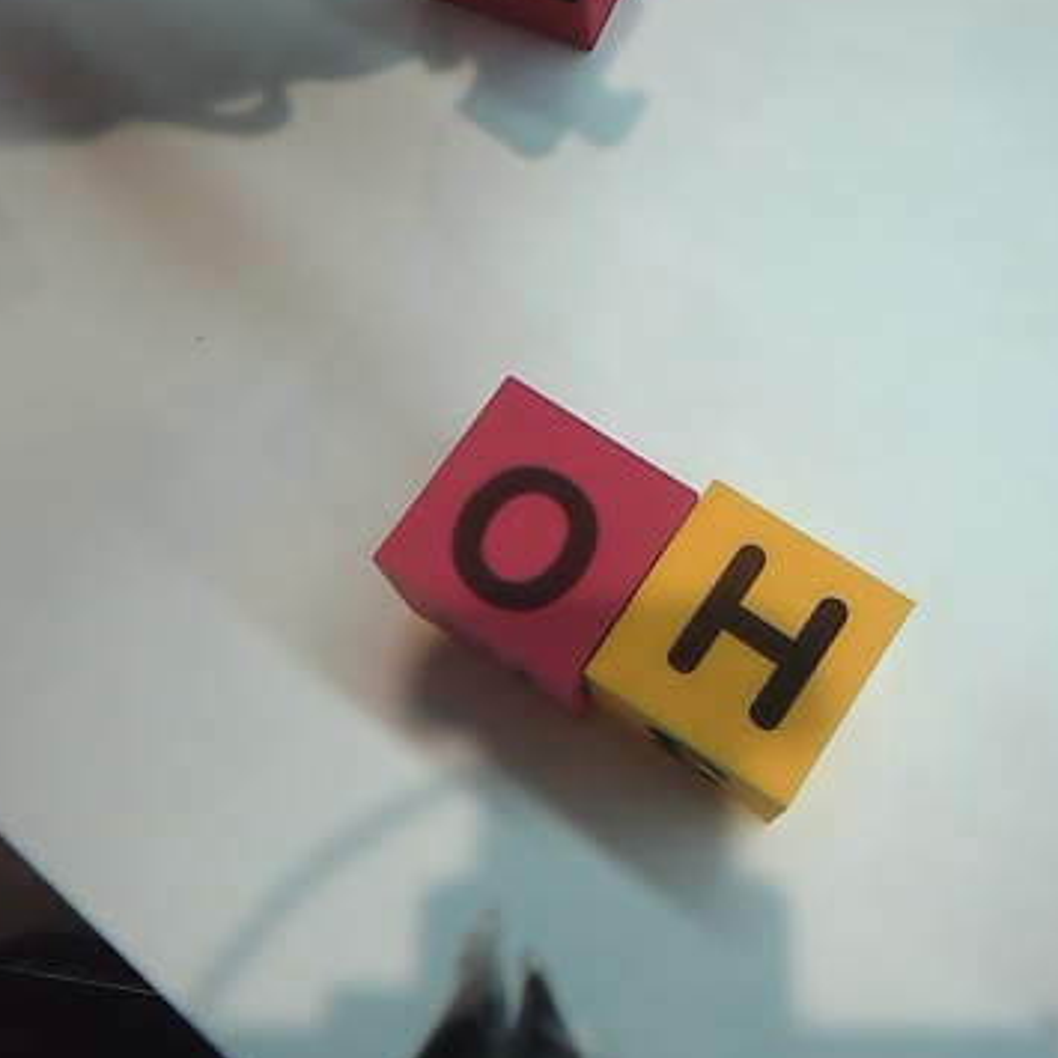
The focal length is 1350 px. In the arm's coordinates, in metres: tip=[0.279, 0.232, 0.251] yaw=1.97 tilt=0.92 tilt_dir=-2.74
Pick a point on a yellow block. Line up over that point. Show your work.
Yellow block: at (755, 630)
Going straight down, the gripper lands at: (608, 997)
Offset right in the picture ≈ 0.030 m
Offset up in the picture ≈ 0.071 m
Picture right, in the arm's axes = (cos(yaw), sin(yaw)) = (cos(1.97), sin(1.97)) = (-0.389, 0.921)
Picture up, in the arm's axes = (-sin(yaw), cos(yaw)) = (-0.921, -0.389)
Move = offset right × picture right + offset up × picture up = 0.030 × (-0.389, 0.921) + 0.071 × (-0.921, -0.389) = (-0.077, 0.000) m
Goal = tip + move = (0.279, 0.232) + (-0.077, 0.000) = (0.202, 0.232) m
Length of the move = √((-0.077)² + 0.000²) = 0.077 m
Lined up already (within 0.02 m)? 0.077 ≥ 0.02, so no
